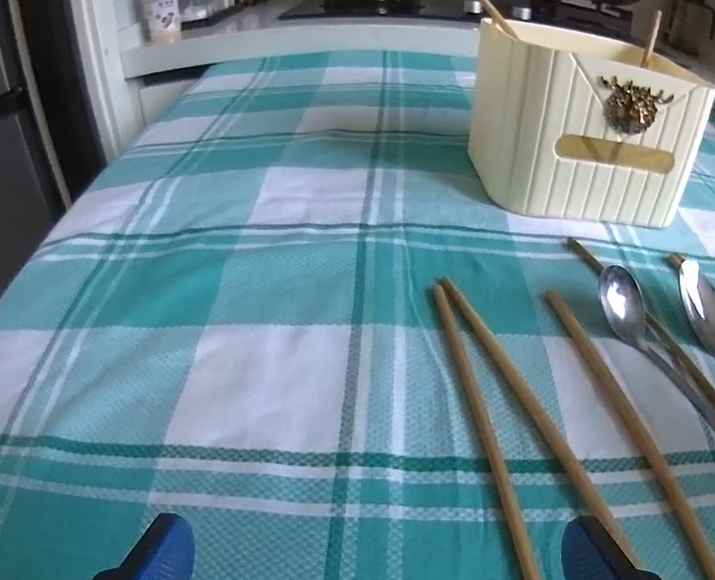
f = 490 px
### how far is the surface at (309, 314) from the surface at (455, 27) in real life
Measure in centimetres. Answer in a sentence.
Measured in 3D, the distance from the surface at (455, 27) to the surface at (309, 314) is 63.2 centimeters.

### Please report the distance between the lens and the surface at (455, 27). Measure in centimetres. Answer in a sentence.
From the viewpoint of this photo, the surface at (455, 27) is 68.7 centimeters away.

### For the surface at (76, 270) and the surface at (130, 95), which is farther from the camera? Answer in a sentence.
Of the surface at (76, 270) and the surface at (130, 95), the more distant from the viewpoint is the surface at (130, 95).

### Distance from camera: which is greater, the surface at (181, 246) or the surface at (263, 359)? Answer in a sentence.
Of the surface at (181, 246) and the surface at (263, 359), the more remote from the camera is the surface at (181, 246).

### Compute the norm of the vector from the surface at (263, 359) to the surface at (130, 95). Measure in centimetres. Answer in a sentence.
The distance of the surface at (263, 359) from the surface at (130, 95) is about 71.8 centimeters.

### How far is the surface at (396, 239) beyond the surface at (309, 314) as seen from the camera? Measure in centimetres. Answer in a sentence.
The distance from the camera to the surface at (396, 239) exceeds that to the surface at (309, 314) by 5.1 centimeters.

